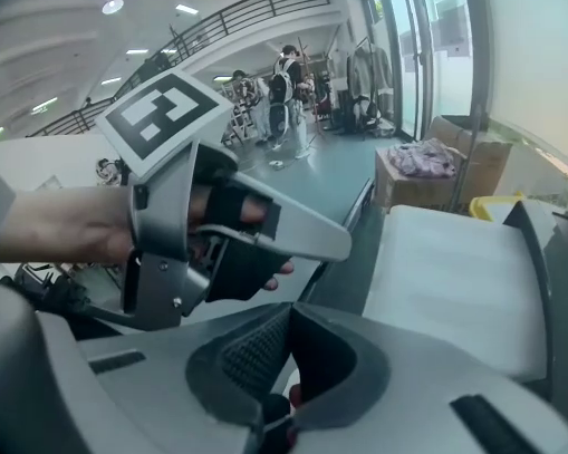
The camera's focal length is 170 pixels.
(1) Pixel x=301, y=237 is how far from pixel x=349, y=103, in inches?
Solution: That's roughly 132.5in.
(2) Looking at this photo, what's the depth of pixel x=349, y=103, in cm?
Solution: The depth is 241.4cm.
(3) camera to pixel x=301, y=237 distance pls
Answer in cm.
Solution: Maybe 11.5cm.
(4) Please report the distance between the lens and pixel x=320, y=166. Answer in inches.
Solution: 82.2in.
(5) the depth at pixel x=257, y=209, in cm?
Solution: It's 11.1cm away.
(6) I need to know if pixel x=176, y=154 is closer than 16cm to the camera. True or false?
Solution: True
